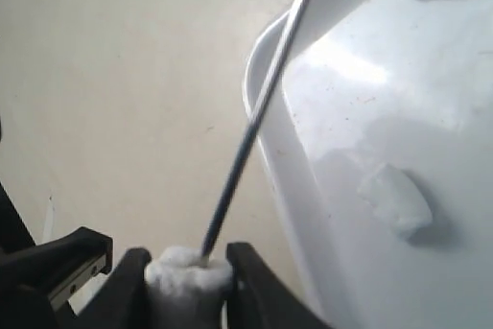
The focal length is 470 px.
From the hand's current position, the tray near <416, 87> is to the right.
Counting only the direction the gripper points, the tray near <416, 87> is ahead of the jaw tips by 71 mm.
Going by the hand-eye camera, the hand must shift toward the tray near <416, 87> up.
